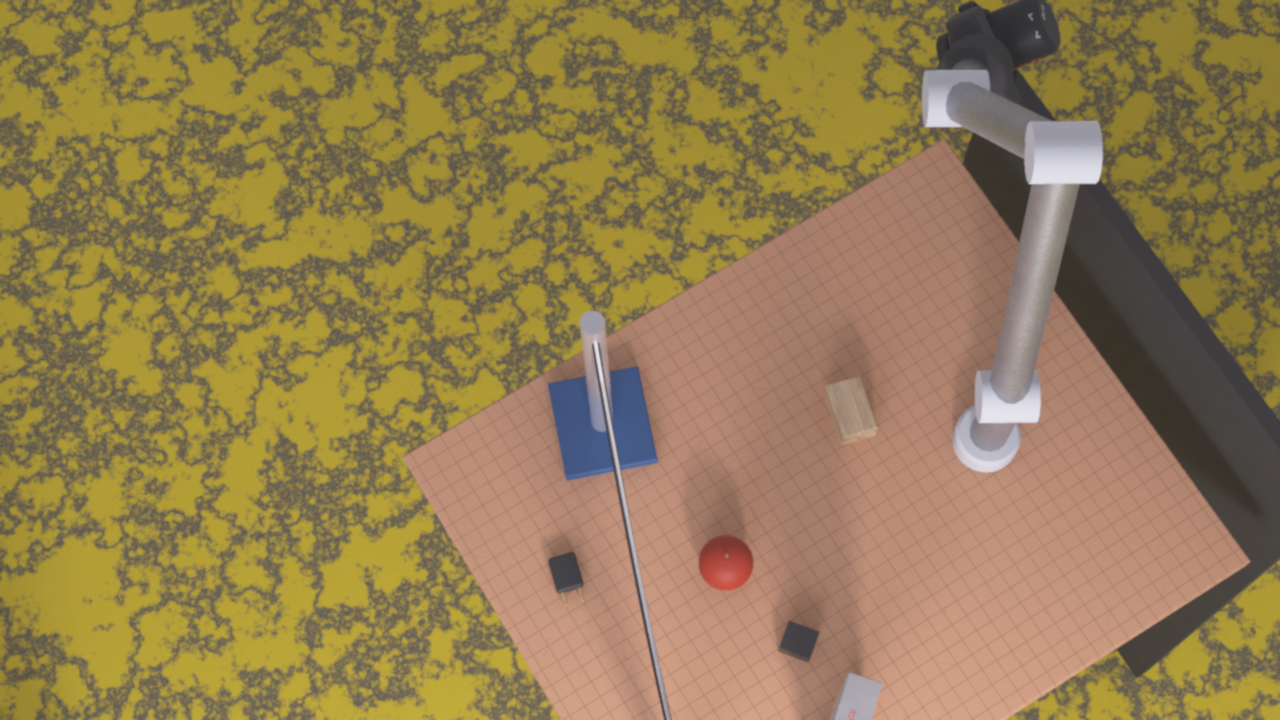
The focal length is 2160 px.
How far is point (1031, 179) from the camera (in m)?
1.97
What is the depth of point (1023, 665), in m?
2.39
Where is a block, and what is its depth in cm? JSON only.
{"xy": [850, 410], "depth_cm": 245.2}
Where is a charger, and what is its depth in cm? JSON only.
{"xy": [566, 575], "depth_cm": 241.8}
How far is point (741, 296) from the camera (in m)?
2.53
